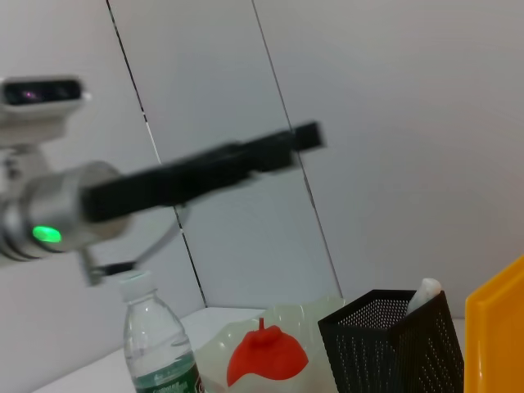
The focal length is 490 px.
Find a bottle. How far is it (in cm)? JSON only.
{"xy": [157, 347], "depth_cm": 44.9}
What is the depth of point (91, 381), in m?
0.79
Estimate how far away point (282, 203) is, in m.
0.78
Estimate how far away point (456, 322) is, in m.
0.59
